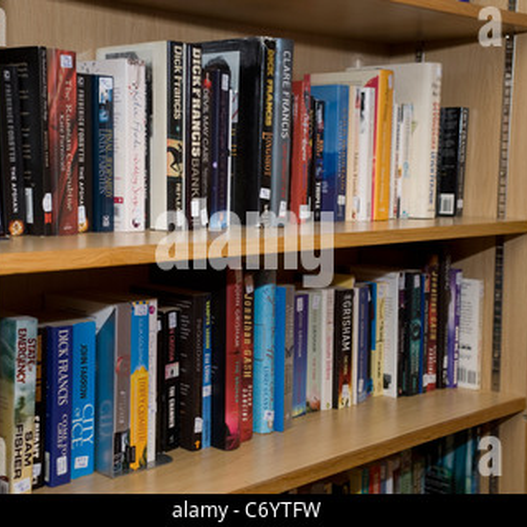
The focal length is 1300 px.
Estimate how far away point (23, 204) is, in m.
1.631
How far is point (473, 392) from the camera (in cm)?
222.7
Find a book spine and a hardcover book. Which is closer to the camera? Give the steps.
Book spine: at (281, 131), depth ≈ 185.3 cm
Hardcover book: at (33, 132), depth ≈ 161.8 cm
Comparison: 161.8 < 185.3
Closer to the camera: hardcover book
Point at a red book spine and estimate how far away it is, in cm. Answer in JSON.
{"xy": [63, 139], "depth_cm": 165.1}
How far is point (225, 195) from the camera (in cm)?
181.8
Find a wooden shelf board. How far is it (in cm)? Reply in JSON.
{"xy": [225, 243], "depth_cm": 168.4}
